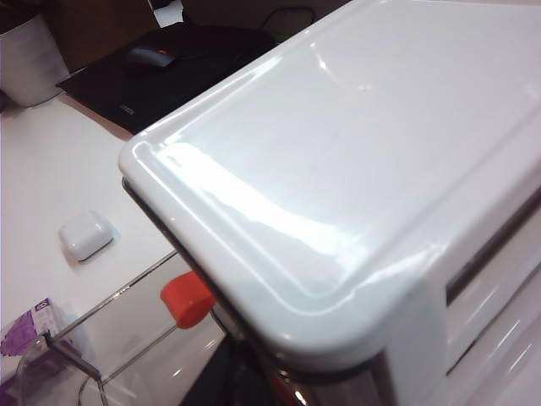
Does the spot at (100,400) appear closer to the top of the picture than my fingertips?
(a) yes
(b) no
b
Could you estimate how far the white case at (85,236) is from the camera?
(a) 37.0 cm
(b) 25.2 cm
a
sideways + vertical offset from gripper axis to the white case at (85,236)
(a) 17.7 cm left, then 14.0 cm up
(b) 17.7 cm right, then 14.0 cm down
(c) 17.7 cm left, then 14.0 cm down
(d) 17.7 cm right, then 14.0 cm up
c
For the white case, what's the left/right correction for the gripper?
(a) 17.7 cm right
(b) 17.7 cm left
b
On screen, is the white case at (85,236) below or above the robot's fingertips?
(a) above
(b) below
a
